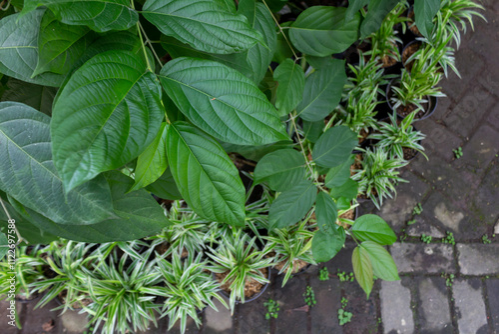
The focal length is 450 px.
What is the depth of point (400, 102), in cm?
140.0
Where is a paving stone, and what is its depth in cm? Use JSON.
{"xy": [423, 258], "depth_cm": 140.5}
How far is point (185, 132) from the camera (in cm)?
63.6
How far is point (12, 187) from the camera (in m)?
0.60
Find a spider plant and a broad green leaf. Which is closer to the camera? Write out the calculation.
Spider plant: pixel (240, 263), depth ≈ 123.5 cm
Broad green leaf: pixel (114, 229), depth ≈ 66.6 cm
Compare the depths: 66.6 < 123.5
Answer: broad green leaf
